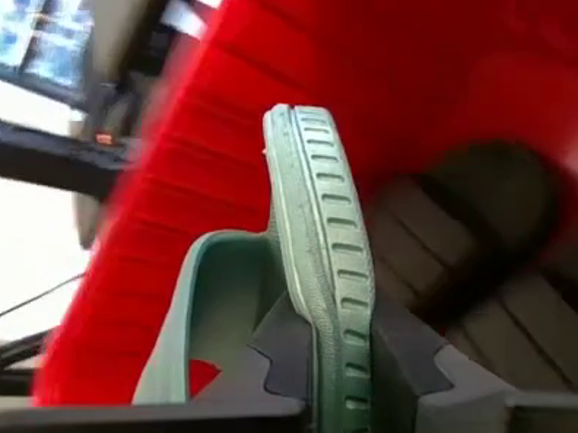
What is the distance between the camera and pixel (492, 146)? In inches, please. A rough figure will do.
About 12 inches from the camera.
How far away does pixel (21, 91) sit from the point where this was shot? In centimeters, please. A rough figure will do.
Estimated at 316 centimeters.
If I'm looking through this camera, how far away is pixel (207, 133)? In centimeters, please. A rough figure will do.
31 centimeters, roughly.
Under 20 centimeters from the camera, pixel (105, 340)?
Nope
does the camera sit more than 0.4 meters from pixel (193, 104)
Nope
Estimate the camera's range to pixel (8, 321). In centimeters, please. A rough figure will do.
Around 61 centimeters.
